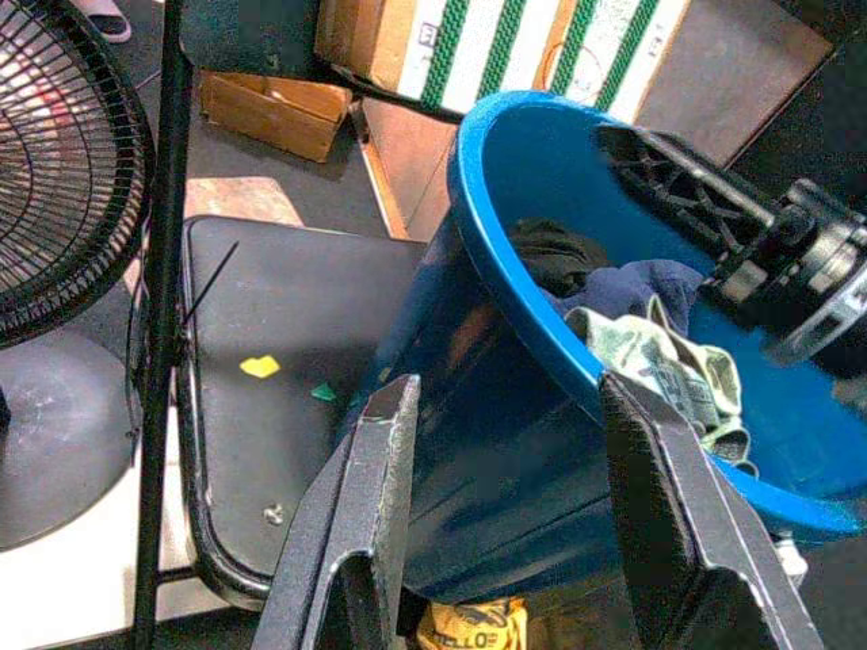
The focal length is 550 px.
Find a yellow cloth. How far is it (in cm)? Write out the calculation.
Location: (492, 626)
Opposite edges: (420, 624), (526, 624)
Span in the image = 526 - 420 = 106 px
Actual span ≈ 15.8 cm
Distance = focal length · actual span / span in the image = 550 · 15.8 / 106 = 82.0 cm
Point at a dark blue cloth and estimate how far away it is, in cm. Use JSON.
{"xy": [615, 291], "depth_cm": 37.3}
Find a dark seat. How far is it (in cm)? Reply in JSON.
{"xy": [312, 298], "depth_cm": 56.9}
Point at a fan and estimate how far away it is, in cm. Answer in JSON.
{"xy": [76, 148], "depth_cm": 44.6}
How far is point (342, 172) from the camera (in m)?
1.359
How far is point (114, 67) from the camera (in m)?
0.431
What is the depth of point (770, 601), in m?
0.061
